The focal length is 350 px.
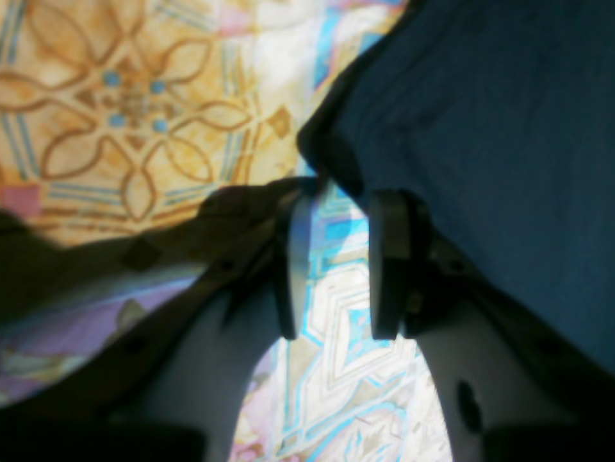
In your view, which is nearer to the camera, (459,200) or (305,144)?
(305,144)

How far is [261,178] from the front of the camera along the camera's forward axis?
10.8 centimetres

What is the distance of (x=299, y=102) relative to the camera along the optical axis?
0.108 m

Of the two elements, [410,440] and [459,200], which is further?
[410,440]

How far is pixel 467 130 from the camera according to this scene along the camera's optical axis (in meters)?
0.140

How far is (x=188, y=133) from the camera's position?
0.315 feet

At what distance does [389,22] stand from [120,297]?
0.118m

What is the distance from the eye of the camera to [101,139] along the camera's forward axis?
0.290ft

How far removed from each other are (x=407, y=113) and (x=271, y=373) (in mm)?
107

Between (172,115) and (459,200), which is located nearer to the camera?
(172,115)

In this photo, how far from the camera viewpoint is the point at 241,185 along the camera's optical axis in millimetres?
106

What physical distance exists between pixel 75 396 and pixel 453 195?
0.143 m

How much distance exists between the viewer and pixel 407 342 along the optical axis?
174 mm

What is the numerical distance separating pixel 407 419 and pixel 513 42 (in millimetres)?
201

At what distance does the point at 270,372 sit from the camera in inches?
5.21

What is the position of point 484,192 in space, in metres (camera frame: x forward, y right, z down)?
(0.162, 0.087, -0.019)

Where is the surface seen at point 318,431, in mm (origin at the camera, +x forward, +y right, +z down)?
(156, 5, 90)

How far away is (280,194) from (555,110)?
0.167m

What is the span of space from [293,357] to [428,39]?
125mm

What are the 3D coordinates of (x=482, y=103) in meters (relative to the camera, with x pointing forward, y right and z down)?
(0.141, 0.074, -0.054)

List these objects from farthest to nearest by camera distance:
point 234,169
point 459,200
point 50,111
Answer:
1. point 459,200
2. point 234,169
3. point 50,111

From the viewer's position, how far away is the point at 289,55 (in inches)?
4.05

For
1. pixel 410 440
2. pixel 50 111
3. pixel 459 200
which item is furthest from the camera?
pixel 410 440
